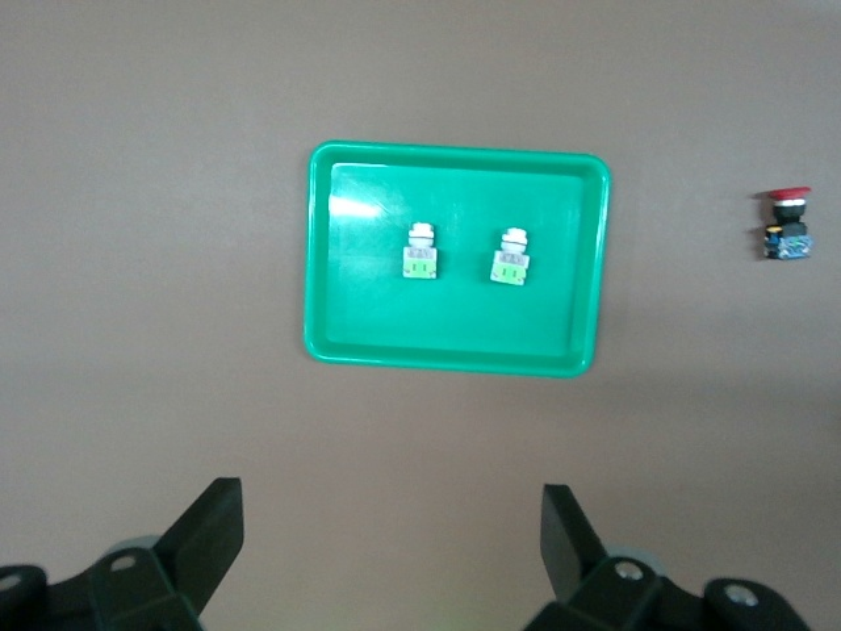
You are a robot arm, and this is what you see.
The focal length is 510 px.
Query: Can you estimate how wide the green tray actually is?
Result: 34 cm
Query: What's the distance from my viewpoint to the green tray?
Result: 62 cm
